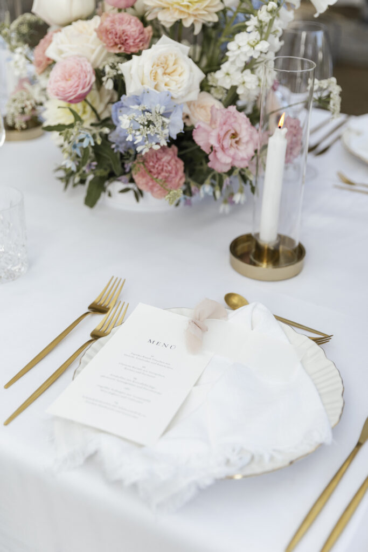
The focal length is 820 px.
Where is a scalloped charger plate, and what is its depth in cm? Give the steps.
Pixel: (310, 365)
Endpoints: (85, 353), (343, 402)
Size in the image = sqrt((343 - 85)^2 + (402 - 353)^2) = 263 px
Real size: about 26.7 cm
Distance = focal length * real size / size in the image = 820 * 26.7 / 263 = 83.2 cm
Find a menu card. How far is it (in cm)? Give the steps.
Pixel: (135, 377)
Endpoints: (85, 423), (186, 326)
Size in the image = sqrt((186 - 85)^2 + (423 - 326)^2) = 140 px
Real size: about 14.2 cm
Distance = focal length * real size / size in the image = 820 * 14.2 / 140 = 83.2 cm
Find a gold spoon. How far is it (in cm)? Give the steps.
Pixel: (242, 302)
Endpoints: (225, 296), (330, 337)
Size in the image = sqrt((330 - 225)^2 + (337 - 296)^2) = 113 px
Real size: about 13.6 cm
Distance = focal length * real size / size in the image = 820 * 13.6 / 113 = 98.7 cm
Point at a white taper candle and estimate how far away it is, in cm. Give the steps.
Pixel: (272, 184)
Endpoints: (267, 242), (283, 114)
Size in the image = sqrt((283 - 267)^2 + (242 - 114)^2) = 129 px
Real size: about 16.3 cm
Distance = focal length * real size / size in the image = 820 * 16.3 / 129 = 103.6 cm
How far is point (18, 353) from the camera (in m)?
0.916
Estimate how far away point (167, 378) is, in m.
0.834
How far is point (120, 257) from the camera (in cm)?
111.4
